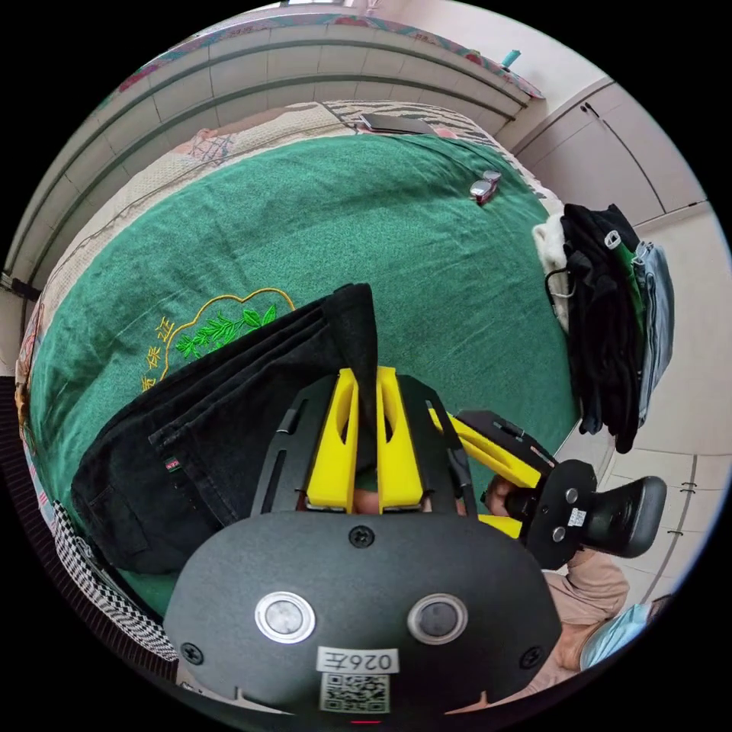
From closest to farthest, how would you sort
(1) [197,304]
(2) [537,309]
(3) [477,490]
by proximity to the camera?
(1) [197,304] → (3) [477,490] → (2) [537,309]

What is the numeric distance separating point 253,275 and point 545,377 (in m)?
0.505

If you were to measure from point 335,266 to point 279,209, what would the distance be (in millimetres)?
116

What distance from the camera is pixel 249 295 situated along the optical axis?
217mm

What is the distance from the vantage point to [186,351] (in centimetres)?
19.8

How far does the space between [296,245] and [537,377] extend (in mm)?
441

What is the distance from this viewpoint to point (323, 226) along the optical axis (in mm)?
238

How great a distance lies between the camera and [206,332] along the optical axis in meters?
0.205

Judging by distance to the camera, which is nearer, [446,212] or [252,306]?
[252,306]

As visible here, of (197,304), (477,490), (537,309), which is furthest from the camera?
(537,309)

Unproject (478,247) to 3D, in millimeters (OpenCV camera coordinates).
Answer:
(185, -207, 297)

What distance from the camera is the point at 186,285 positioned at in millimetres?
194

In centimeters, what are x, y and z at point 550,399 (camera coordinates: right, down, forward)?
(36.0, 5.5, 33.0)

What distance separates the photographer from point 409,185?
0.872ft

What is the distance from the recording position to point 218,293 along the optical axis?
0.683 ft

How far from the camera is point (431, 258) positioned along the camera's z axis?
0.272m

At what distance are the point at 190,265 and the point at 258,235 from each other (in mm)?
96

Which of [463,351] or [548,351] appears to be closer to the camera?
[463,351]

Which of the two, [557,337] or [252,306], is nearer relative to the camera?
[252,306]

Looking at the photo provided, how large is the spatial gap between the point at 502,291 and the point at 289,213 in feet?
1.138

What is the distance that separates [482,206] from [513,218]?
92 millimetres

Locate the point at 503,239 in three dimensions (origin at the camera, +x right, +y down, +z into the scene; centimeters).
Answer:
(25.9, -25.0, 31.5)

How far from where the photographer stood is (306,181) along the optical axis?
8.69 inches
